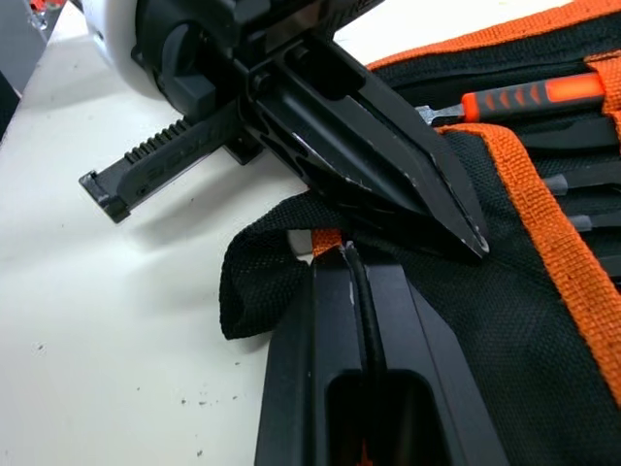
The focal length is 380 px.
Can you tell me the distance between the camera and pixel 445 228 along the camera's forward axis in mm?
89

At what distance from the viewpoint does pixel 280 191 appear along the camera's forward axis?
12.3 cm

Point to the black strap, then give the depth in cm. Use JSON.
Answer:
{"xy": [253, 282], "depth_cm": 9.6}

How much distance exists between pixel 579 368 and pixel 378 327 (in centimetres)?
4.6

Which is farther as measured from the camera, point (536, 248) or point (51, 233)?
point (51, 233)

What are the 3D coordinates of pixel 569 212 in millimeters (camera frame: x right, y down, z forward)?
(68, -5, 99)

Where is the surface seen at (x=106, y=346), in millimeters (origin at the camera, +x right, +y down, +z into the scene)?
(-53, 30, 99)

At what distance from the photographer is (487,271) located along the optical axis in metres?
0.093

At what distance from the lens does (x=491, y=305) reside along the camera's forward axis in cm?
8.7

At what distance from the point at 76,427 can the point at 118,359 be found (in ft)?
0.054

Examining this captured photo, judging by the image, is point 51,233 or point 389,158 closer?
point 389,158

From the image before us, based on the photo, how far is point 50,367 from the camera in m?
0.097

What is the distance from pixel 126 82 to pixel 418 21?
0.132 meters

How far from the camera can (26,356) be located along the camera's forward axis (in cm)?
9.9

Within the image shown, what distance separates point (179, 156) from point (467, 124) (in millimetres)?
87

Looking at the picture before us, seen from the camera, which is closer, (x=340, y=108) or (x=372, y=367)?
(x=372, y=367)

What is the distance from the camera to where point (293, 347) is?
0.063 m

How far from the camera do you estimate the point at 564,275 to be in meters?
0.086
